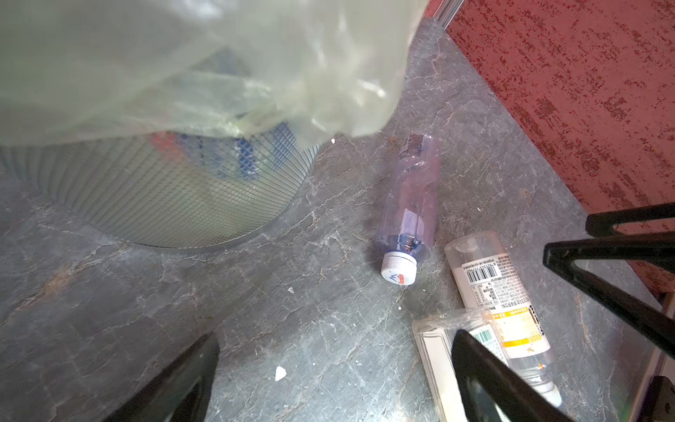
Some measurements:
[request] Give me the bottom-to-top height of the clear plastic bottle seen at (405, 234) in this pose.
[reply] 5.3 centimeters
